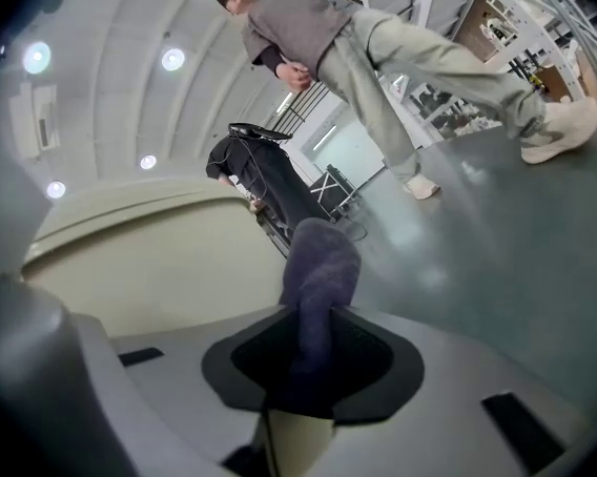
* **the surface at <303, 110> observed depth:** 4104 millimeters
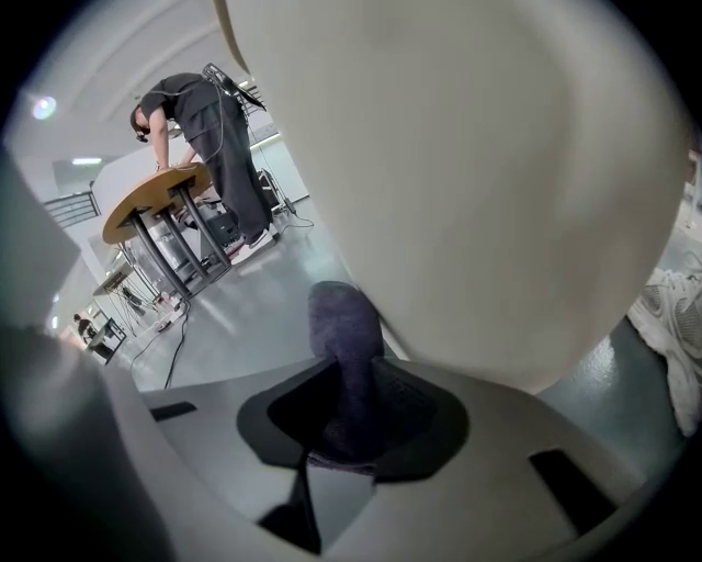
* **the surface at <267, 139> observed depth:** 3704 millimeters
